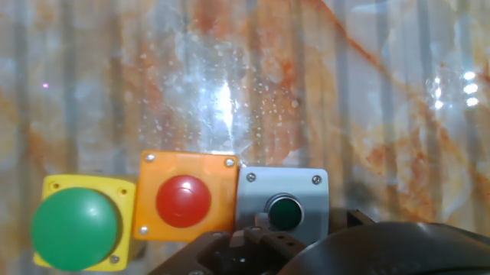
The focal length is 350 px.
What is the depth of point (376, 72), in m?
0.361
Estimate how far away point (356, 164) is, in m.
0.356
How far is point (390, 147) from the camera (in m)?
0.359
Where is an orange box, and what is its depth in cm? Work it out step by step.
Pixel: (186, 190)
Edges: (136, 194), (235, 200)
Apparent span = √((235 − 136)² + (200 − 194)²) = 99 px
Real span ≈ 7.9 cm
Depth = focal length × real span / apparent span = 350 × 7.9 / 99 = 27.9 cm
